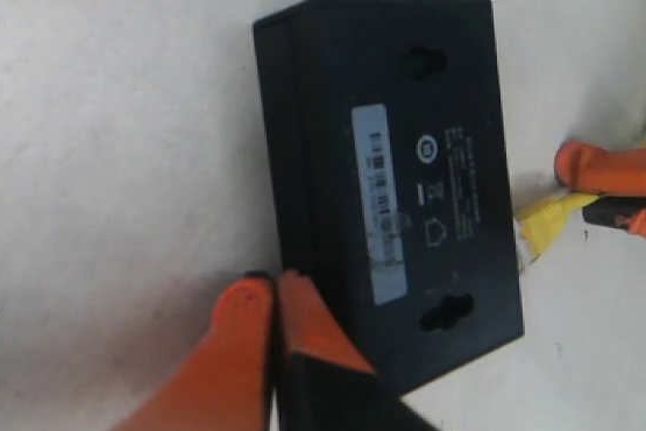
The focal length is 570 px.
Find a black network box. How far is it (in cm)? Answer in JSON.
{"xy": [381, 96], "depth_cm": 11.6}
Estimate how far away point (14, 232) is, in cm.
10.3
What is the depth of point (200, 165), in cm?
12.2
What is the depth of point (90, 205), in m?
0.110
